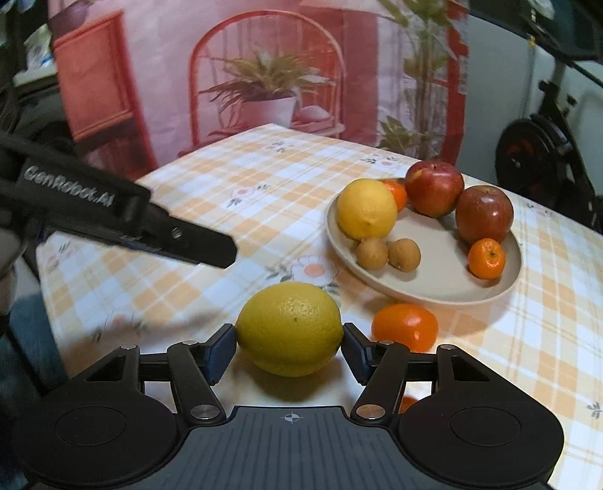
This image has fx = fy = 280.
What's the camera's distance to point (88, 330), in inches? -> Maybe 8 inches.
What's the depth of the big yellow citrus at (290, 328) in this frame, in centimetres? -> Close to 12 centimetres.
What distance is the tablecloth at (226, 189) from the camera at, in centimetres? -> The tablecloth at (226, 189) sits about 37 centimetres away.
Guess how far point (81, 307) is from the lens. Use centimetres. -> Depth: 22 centimetres.
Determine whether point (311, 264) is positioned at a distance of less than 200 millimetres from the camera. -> no
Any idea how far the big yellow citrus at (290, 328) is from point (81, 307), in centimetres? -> I get 23 centimetres.
